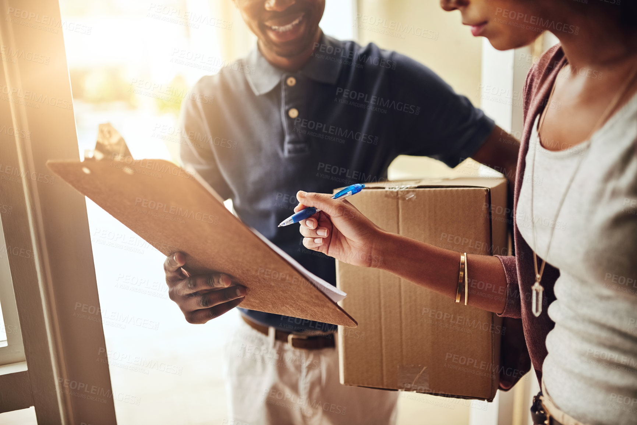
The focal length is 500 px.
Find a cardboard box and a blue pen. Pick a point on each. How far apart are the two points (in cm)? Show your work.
Cardboard box: pixel (416, 312), depth ≈ 72.6 cm
Blue pen: pixel (315, 210), depth ≈ 67.4 cm
Offset in the image plane ≈ 20.9 cm
Depth offset = 72.6 - 67.4 = 5.2 cm
Total distance = √(offset in the image plane² + depth offset²) = √(20.9² + 5.2²) = 21.5 cm
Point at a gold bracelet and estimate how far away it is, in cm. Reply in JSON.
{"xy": [466, 279], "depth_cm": 65.0}
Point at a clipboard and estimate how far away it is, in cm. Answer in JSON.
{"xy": [202, 231], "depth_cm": 56.3}
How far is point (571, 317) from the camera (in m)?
0.528
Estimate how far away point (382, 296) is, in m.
0.736
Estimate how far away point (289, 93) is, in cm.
90.0
